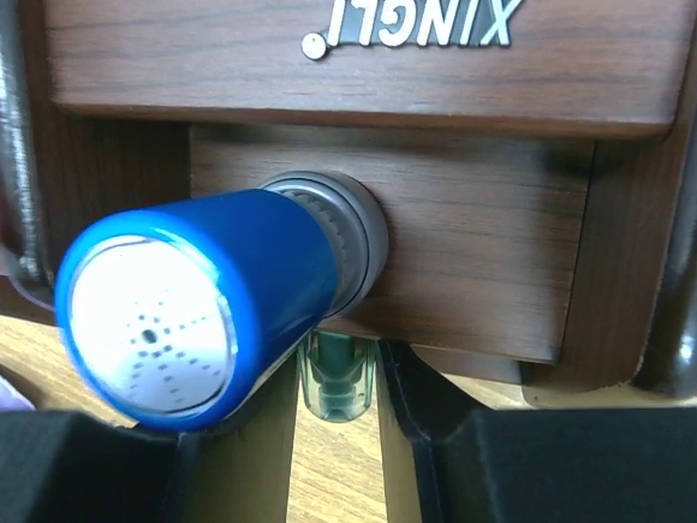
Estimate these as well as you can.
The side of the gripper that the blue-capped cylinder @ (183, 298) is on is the left.
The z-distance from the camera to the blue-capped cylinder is 5 cm.
